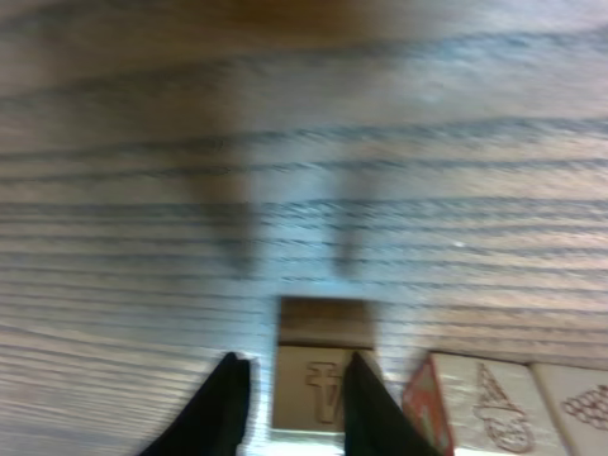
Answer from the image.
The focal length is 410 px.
What's the depth to the spot at pixel (504, 341)? (in millimetres)
Depth: 121mm.

Find the distance between the spot at pixel (233, 390) and the camera. (in millimetres)
84mm.

The spot at pixel (366, 63) is how far from the camera? (in millimetres)
It's roughly 73mm from the lens.

Check if the spot at pixel (356, 269) is closer to camera than the spot at pixel (366, 405). Return a boolean.
False

Say the depth of the spot at pixel (47, 100). (in millimetres)
77mm from the camera.

what depth is the spot at pixel (298, 103) at
(in millimetres)
The camera is 78mm from the spot at pixel (298, 103).

I need the actual distance from the spot at pixel (298, 103) to the spot at pixel (366, 405), not the on-screen one. (in millimetres)
Around 55mm, point to point.

